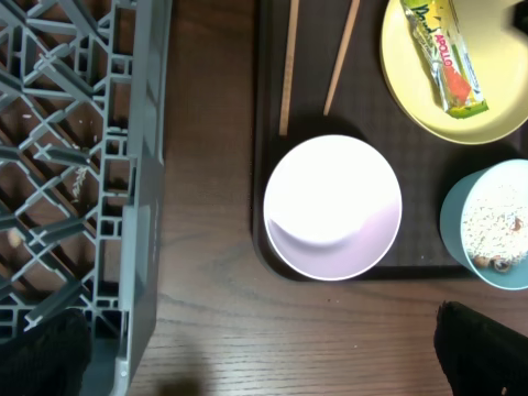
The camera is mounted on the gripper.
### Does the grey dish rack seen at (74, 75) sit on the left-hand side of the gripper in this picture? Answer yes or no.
yes

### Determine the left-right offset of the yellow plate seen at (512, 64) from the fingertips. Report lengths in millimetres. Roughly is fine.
right 262 mm

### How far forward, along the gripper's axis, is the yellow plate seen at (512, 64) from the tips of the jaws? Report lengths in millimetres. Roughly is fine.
317 mm

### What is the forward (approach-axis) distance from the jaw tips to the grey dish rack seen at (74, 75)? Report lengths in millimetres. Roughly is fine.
190 mm

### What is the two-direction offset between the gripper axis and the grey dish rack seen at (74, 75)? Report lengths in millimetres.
left 127 mm, up 41 mm

